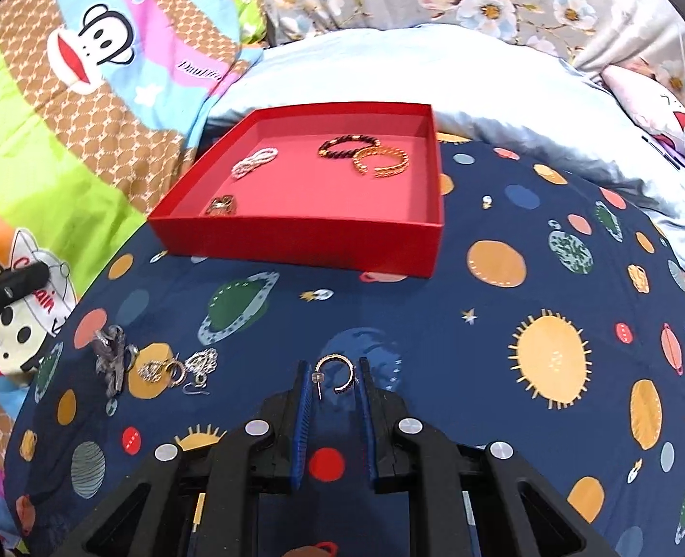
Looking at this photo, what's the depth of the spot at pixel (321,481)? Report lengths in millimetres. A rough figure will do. 133 mm.
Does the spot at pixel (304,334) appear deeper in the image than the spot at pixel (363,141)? No.
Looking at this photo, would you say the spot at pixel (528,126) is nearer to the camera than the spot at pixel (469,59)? Yes.
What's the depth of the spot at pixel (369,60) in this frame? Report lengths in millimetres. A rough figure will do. 537 mm.
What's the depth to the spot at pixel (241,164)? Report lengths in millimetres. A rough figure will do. 314 mm.
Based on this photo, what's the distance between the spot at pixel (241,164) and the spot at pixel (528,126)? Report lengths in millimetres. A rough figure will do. 373 mm.
